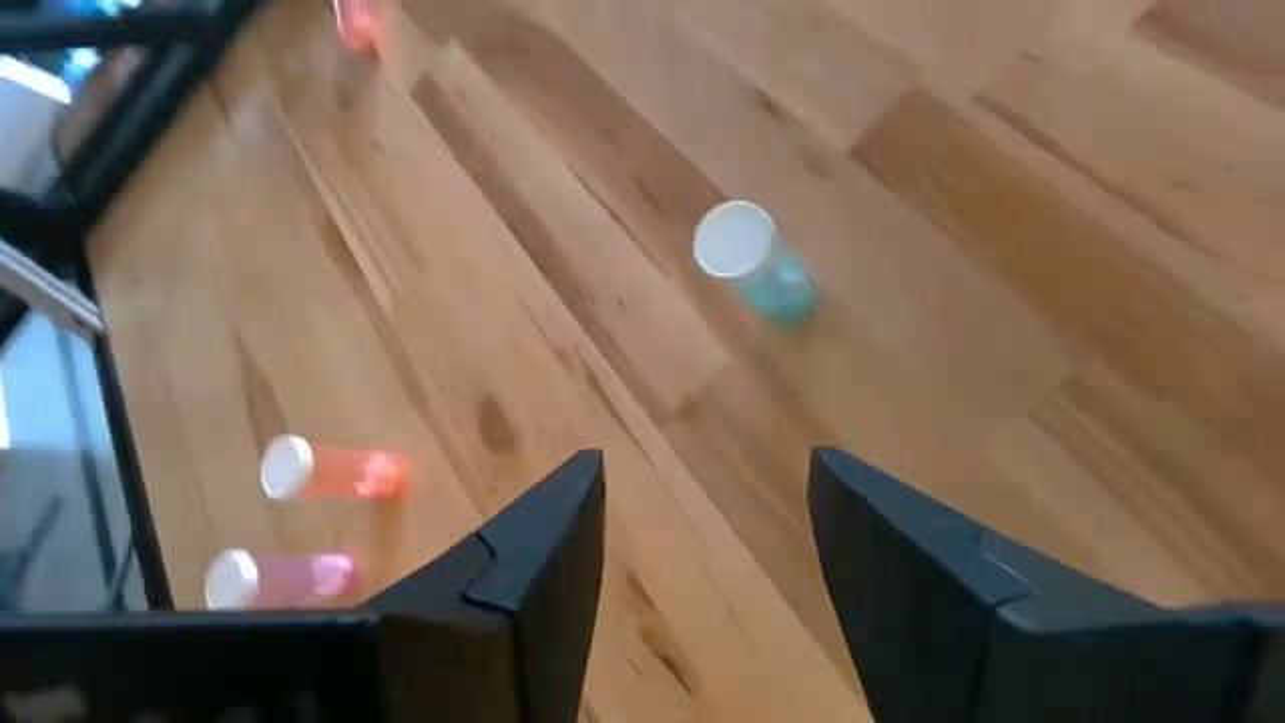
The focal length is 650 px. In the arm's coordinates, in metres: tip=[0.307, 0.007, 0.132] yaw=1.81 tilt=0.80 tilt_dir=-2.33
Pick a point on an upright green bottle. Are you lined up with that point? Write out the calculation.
Upright green bottle: at (753, 262)
Where the gripper would land if it went straight down: (885, 515)
Offset right in the image ≈ -0.020 m
Offset up in the image ≈ 0.075 m
Image right, in the arm's axes = (cos(yaw), sin(yaw)) = (cos(1.81), sin(1.81)) = (-0.237, 0.972)
Image up, in the arm's axes = (-sin(yaw), cos(yaw)) = (-0.972, -0.237)
Move = offset right * image right + offset up * image up = -0.020 * (-0.237, 0.972) + 0.075 * (-0.972, -0.237) = (-0.068, -0.037) m
Target = tip + move = (0.307, 0.007) + (-0.068, -0.037) = (0.239, -0.030) m
Length of the move = sqrt((-0.068)^2 + (-0.037)^2) = 0.077 m
Lined up (within 0.02 m)? 0.077 >= 0.02, so no
